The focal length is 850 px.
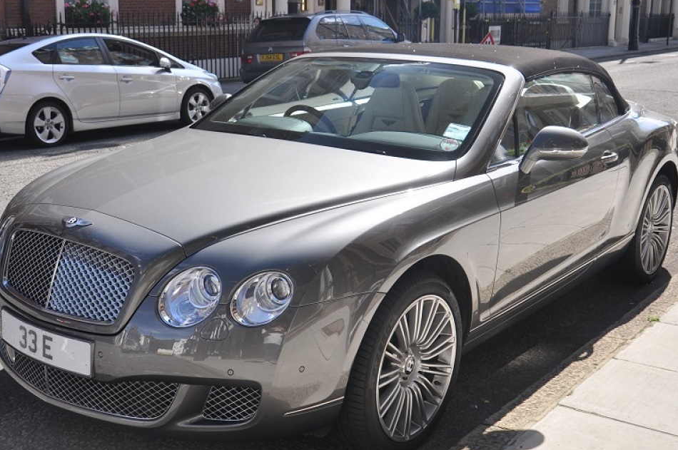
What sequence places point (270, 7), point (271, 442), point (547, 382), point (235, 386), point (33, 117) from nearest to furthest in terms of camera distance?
point (235, 386)
point (271, 442)
point (547, 382)
point (33, 117)
point (270, 7)

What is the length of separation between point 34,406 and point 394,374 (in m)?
1.61

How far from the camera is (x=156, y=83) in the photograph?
12.3 metres

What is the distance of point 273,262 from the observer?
2922 millimetres

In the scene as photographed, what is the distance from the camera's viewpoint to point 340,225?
315 centimetres

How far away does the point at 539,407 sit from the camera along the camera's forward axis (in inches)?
152

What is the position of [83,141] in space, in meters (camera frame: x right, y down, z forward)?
(-3.55, -1.16, 11.61)

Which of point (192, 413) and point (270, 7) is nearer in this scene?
point (192, 413)

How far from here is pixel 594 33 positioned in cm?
3841

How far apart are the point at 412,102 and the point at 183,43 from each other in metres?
17.6

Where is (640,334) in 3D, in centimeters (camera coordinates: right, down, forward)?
(158, 57, 456)

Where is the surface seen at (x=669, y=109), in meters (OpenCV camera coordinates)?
(5.82, -2.04, 15.18)

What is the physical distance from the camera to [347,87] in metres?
4.46

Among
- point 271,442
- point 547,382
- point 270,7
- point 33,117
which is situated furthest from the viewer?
point 270,7

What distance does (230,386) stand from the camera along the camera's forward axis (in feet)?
9.55

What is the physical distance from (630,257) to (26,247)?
3782 mm

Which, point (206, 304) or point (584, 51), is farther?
point (584, 51)

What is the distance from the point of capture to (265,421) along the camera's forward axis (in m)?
2.94

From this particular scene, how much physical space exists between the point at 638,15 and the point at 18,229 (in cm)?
3560

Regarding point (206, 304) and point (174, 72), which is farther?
point (174, 72)

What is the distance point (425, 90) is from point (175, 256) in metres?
1.83

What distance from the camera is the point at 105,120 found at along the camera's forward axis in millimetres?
11807

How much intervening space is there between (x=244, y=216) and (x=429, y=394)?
43.0 inches
